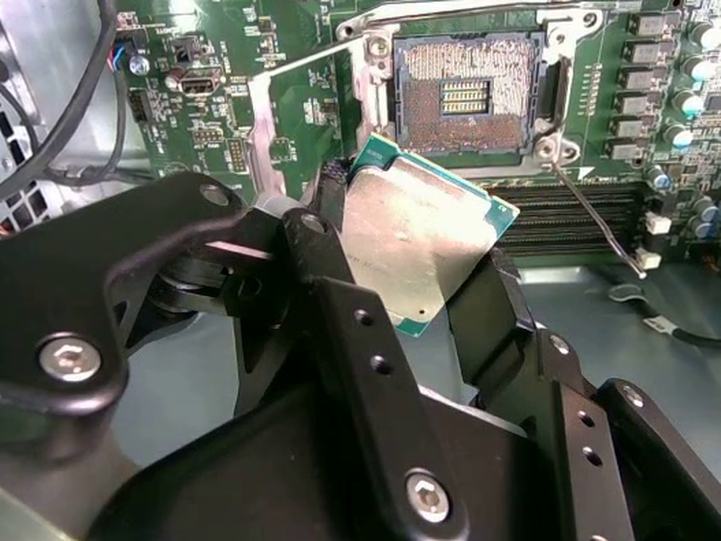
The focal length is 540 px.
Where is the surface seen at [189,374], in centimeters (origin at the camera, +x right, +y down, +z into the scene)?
(-7.3, 4.4, 23.4)

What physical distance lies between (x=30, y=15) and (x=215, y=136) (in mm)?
89

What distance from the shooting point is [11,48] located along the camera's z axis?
0.234 metres

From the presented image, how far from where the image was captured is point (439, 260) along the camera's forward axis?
155 millimetres

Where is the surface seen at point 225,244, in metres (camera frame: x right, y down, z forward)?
(-0.027, -0.005, 0.108)

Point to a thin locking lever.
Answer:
[593, 215]

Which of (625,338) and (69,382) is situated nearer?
(69,382)

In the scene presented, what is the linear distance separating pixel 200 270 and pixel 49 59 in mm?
187

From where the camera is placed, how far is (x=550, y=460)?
0.277 ft

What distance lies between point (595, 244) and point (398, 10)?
148 mm

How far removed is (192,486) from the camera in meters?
0.061

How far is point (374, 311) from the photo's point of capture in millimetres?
94

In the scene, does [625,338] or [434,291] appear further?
[625,338]

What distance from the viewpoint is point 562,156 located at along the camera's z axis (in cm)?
23.7

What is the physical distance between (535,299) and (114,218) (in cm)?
21.9

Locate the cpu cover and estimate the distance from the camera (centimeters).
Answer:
(260,119), 17.9 centimeters

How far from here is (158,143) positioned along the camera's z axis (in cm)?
24.4

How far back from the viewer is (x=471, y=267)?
15.7 cm

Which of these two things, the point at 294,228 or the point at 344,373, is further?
the point at 294,228
